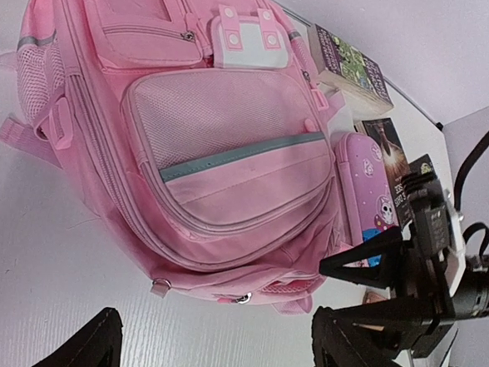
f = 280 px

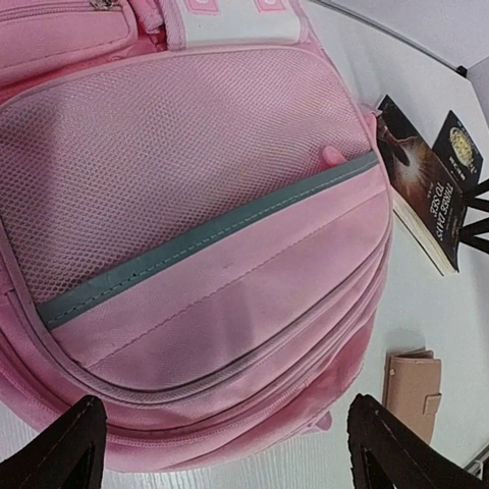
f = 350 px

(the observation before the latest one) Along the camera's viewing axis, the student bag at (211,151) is 9.4 inches out.
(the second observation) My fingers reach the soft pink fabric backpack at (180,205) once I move 0.9 inches left, 1.5 inches up and 2.9 inches forward.
